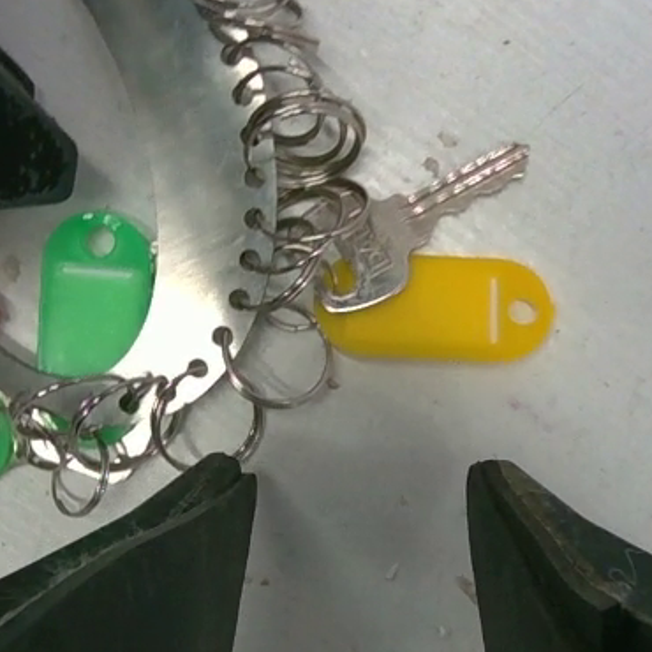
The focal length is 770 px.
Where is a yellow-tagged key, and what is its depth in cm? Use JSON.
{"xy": [473, 307], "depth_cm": 15.7}
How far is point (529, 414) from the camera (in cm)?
16.4
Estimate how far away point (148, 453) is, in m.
0.162
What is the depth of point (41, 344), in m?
0.159
